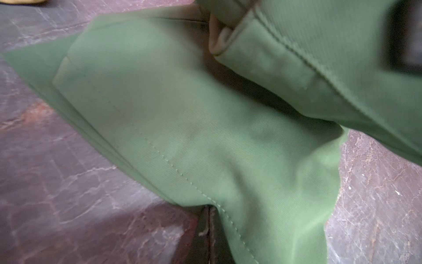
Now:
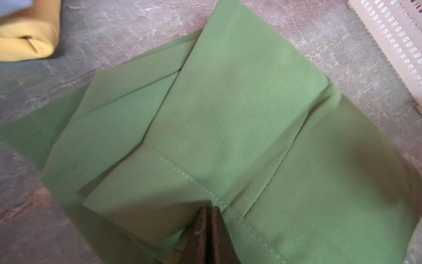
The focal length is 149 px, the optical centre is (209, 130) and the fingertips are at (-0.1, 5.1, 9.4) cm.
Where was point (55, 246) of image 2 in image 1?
[48, 156]
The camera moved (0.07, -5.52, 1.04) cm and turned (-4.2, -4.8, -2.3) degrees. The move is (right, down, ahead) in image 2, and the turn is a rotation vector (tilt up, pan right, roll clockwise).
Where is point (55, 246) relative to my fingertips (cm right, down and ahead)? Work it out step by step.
Match in image 1: (48, 156)
Lens distortion: small
With the camera's turn undone = (48, 156) rotated by (4.2, 4.8, 2.3) degrees = (73, 138)
Shift in y = 138 - 246 = -108 px
Pixels from centre = 138 - 130 = 8 px
Depth = (focal length * move down - pixels from centre * move ahead) / shift = (149 * (-5.52) - 8 * 1.04) / (-108) = (-822.48 - 8.32) / (-108) = -830.8 / (-108) = 7.7 cm
Right of the camera ≈ -8.0 cm
Down from the camera ≈ 5.6 cm
Offset = (right, down, depth) - fingertips = (-8.0, 5.6, 7.7) - (-0.1, 5.1, 9.4) = (-7.9, 0.5, -1.7) cm
Between the fingers? no
